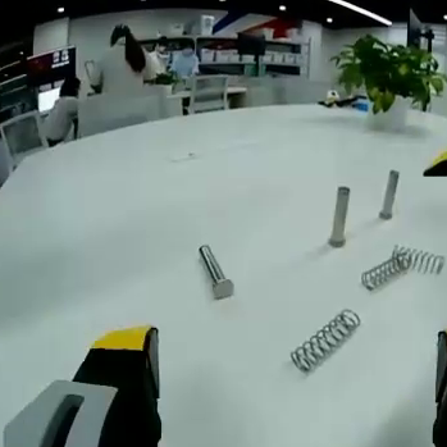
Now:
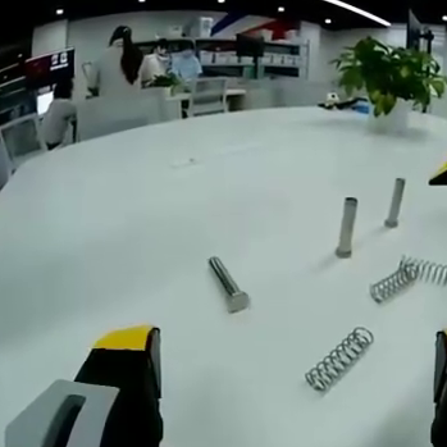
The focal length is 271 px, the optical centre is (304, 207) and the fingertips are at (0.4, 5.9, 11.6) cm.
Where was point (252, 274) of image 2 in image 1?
[243, 263]
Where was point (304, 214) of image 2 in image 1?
[298, 206]
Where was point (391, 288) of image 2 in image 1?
[382, 276]
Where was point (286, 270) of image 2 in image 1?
[277, 259]
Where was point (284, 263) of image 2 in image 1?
[276, 252]
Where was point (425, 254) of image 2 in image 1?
[419, 244]
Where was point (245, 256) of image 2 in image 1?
[236, 247]
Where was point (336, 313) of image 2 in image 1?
[325, 298]
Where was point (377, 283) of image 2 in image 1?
[369, 271]
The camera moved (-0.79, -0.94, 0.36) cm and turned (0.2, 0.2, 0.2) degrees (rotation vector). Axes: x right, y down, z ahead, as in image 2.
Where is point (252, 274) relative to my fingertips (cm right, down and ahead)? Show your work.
In image 1: (243, 263)
Lens distortion: too large to triangulate
Estimated depth ≈ 22.9 cm
Right of the camera ≈ -4.5 cm
Down from the camera ≈ 5.9 cm
From the fingertips = (right, down, depth) − fingertips = (-4.5, 5.9, 22.9) − (0.4, 5.9, 11.6) = (-4.9, 0.0, 11.3) cm
Between the fingers? no
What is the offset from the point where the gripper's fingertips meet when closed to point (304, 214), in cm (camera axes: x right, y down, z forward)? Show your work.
In image 1: (298, 206)
Lens distortion: small
Without the rotation = (298, 206) rotated by (-0.2, -0.2, -0.2) degrees = (297, 207)
Parallax in x = 297 − 304 = -7 px, too small to triangulate
Estimated depth ≈ 33.2 cm
Right of the camera = (x − centre x) × depth ÷ focal length = (304 − 304) × 33.2 ÷ 271 = 0.0 cm
Down from the camera = (y − centre y) × depth ÷ focal length = (214 − 207) × 33.2 ÷ 271 = 0.9 cm
From the fingertips = (right, down, depth) − fingertips = (0.0, 0.9, 33.2) − (0.4, 5.9, 11.6) = (-0.4, -5.0, 21.6) cm
Between the fingers? no
